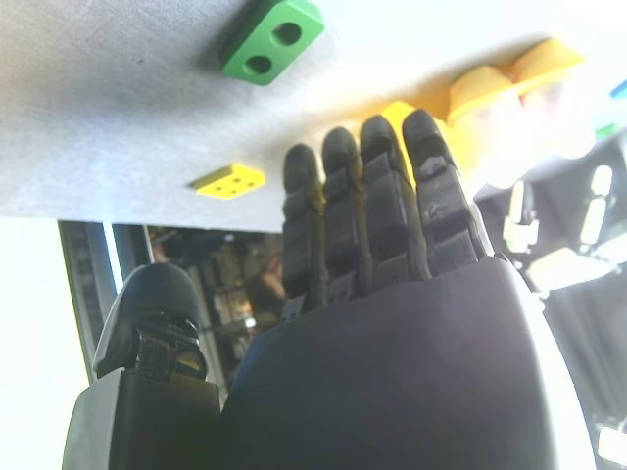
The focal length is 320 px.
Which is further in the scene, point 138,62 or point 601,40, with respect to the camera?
point 601,40

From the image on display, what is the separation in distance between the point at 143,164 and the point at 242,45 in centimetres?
11.1

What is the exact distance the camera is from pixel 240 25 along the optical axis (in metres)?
0.124

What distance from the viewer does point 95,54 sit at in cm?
11.6

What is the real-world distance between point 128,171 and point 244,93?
95 millimetres

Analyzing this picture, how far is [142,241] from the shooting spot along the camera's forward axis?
436 millimetres

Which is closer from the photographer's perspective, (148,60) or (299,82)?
(148,60)

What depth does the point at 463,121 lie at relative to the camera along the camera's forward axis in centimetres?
20.2

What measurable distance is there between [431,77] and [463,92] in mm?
22

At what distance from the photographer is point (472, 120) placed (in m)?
0.199

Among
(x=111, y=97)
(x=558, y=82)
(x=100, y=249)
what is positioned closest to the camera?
(x=111, y=97)

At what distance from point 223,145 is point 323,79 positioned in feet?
0.249

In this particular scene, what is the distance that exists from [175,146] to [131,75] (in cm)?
6.0

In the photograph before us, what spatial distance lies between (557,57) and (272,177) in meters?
0.208

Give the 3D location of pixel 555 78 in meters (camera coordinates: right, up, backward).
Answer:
(0.127, 0.099, -0.184)

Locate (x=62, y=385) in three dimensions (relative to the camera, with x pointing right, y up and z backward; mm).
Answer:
(-314, -155, -363)

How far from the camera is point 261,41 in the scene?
12.5 cm

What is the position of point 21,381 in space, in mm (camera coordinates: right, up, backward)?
(-333, -139, -332)

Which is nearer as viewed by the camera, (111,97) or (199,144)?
(111,97)

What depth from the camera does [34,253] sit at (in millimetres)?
355

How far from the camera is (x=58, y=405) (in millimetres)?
357

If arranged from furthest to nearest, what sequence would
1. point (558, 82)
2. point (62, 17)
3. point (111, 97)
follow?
point (558, 82), point (111, 97), point (62, 17)

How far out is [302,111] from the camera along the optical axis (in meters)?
0.191
